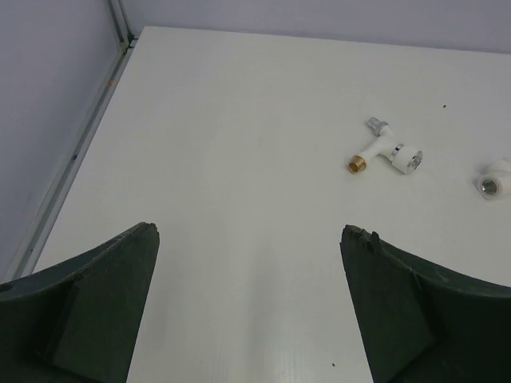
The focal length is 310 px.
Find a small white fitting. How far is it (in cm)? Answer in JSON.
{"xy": [493, 183], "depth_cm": 43.3}
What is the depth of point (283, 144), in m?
0.480
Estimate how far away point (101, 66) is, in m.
0.588
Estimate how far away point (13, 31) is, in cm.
38.7
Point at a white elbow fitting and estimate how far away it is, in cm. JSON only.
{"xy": [405, 157], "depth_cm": 44.2}
